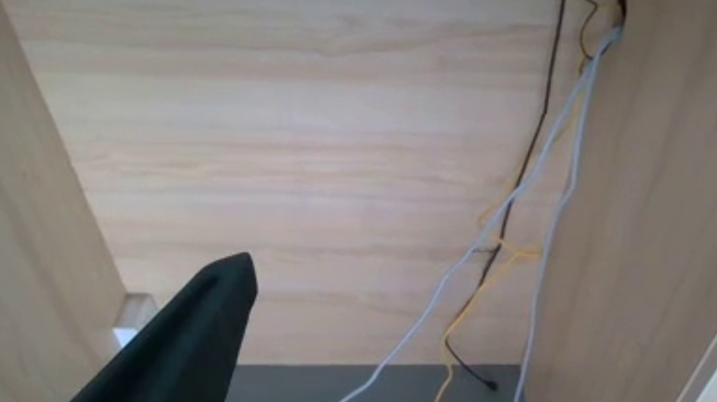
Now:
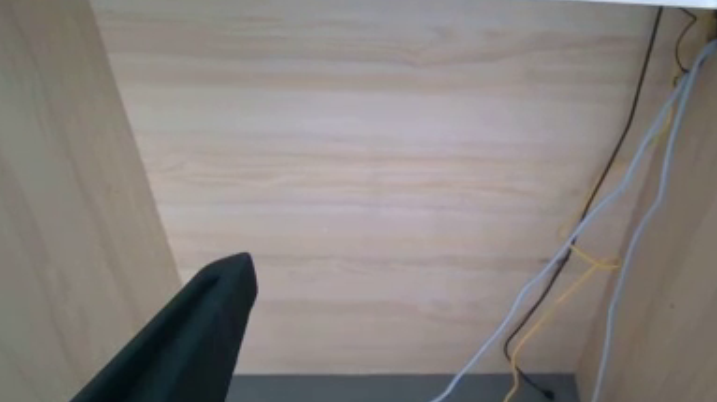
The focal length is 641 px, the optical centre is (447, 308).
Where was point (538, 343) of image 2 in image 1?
[475, 333]
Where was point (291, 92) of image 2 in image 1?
[205, 80]
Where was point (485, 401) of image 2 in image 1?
[422, 391]
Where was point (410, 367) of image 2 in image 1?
[354, 357]
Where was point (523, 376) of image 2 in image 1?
[463, 367]
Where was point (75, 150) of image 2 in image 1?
out of view
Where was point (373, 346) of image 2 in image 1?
[315, 336]
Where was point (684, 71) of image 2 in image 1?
[588, 59]
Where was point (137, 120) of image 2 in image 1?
[56, 107]
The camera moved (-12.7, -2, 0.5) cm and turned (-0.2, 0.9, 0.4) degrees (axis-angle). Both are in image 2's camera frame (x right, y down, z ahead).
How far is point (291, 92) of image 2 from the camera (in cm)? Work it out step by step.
In image 1: (205, 80)
Lens distortion: small
With the camera's turn undone = (205, 80) rotated by (0.2, -0.9, -0.4) degrees = (192, 78)
Disparity in x = 192 - 291 = -99 px
Pixels from centre = 192 - 447 = -255 px
Depth = (focal length * move right - pixels from centre * move ahead) / disparity = (641 * (-12.7) - (-255) * 0.5) / (-99) = (-8140.7 - (-127.5)) / (-99) = -8013.2 / (-99) = 80.9 cm
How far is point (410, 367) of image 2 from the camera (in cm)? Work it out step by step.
In image 1: (354, 357)
Lens distortion: small
With the camera's turn undone = (354, 357) rotated by (0.2, -0.9, -0.4) degrees = (344, 356)
Disparity in x = 344 - 410 = -66 px
Pixels from centre = 344 - 447 = -103 px
Depth = (focal length * move right - pixels from centre * move ahead) / disparity = (641 * (-12.7) - (-103) * 0.5) / (-66) = (-8140.7 - (-51.5)) / (-66) = -8089.2 / (-66) = 122.6 cm
